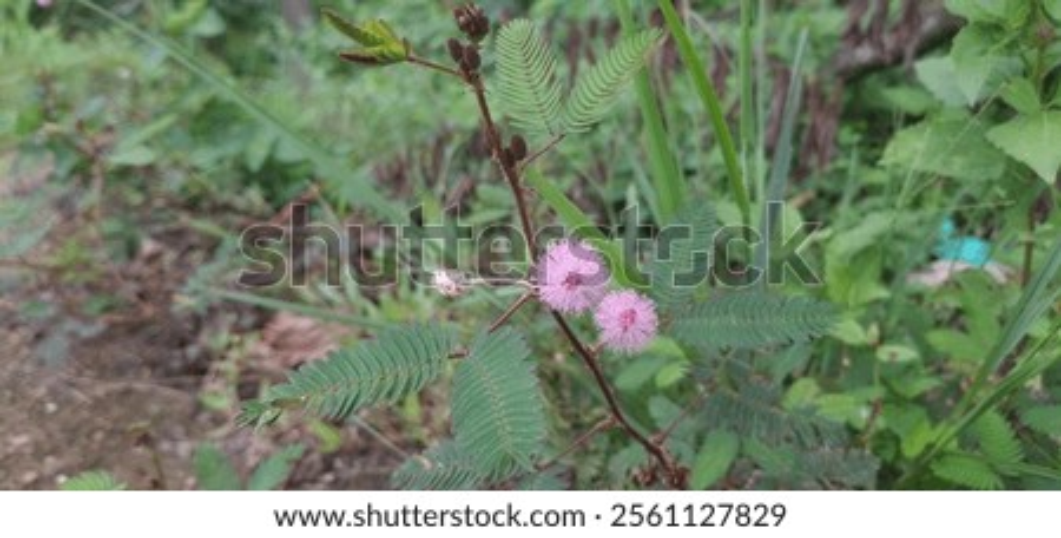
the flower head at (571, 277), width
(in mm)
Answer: 16 millimetres
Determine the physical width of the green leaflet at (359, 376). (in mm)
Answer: 13 millimetres
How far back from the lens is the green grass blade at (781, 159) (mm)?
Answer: 491 millimetres
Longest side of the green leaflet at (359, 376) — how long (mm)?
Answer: 48 millimetres
